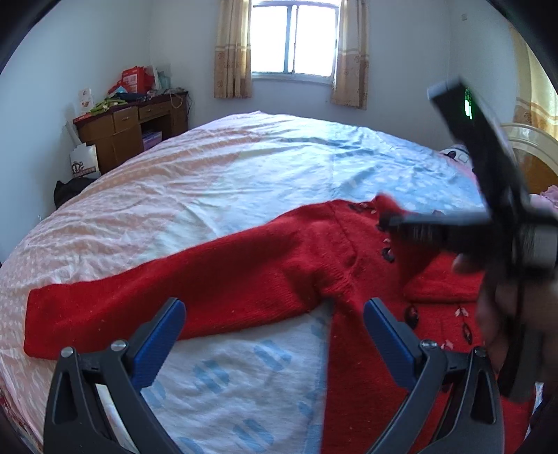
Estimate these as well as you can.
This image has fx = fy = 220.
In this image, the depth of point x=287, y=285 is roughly 20.1 centimeters.
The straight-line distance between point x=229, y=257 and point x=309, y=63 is 225.4 centimeters.
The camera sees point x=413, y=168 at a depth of 57.2 centimeters.
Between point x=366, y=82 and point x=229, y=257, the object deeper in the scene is point x=366, y=82.
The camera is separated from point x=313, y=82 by 165.2 centimeters.
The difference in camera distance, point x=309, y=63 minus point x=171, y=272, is 139.0 centimeters.
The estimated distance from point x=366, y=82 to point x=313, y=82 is 52.3 centimeters.
